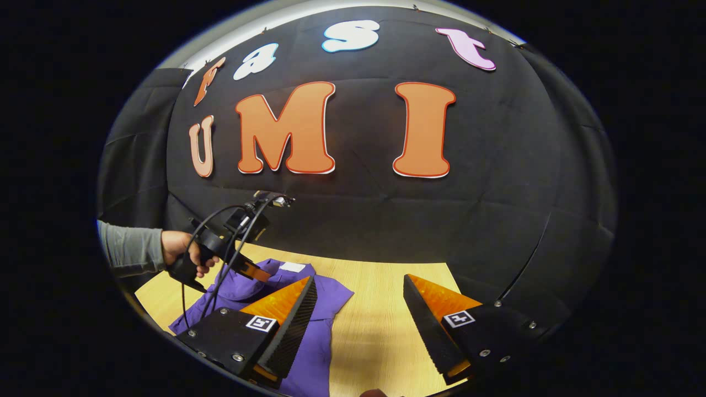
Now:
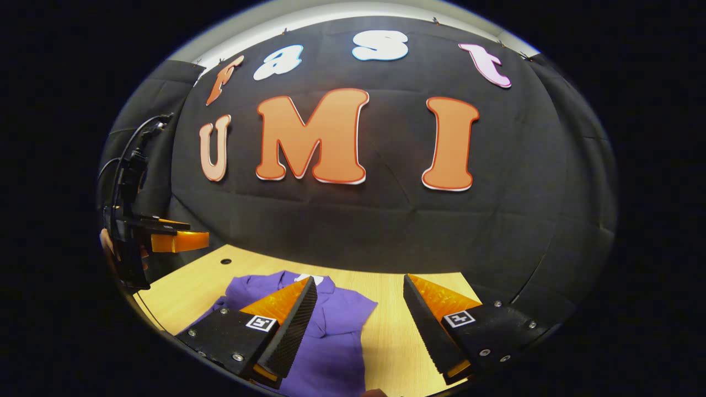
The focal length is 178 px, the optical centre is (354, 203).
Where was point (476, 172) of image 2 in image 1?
[454, 158]
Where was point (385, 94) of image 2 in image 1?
[354, 83]
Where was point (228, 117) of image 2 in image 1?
[211, 117]
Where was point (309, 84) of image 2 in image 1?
[282, 80]
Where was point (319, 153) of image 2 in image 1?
[291, 146]
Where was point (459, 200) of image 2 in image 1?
[436, 188]
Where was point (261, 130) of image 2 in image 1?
[239, 128]
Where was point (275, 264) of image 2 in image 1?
[263, 253]
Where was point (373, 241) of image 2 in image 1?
[350, 230]
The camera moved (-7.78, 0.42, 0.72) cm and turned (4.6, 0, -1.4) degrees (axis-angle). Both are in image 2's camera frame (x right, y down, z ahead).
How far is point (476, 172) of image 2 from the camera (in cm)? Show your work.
Same point in image 1: (454, 158)
Lens distortion: too large to triangulate
Depth ≈ 41.3 cm
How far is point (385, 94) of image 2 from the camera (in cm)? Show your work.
Same point in image 1: (354, 83)
Lens distortion: too large to triangulate
Depth ≈ 37.7 cm
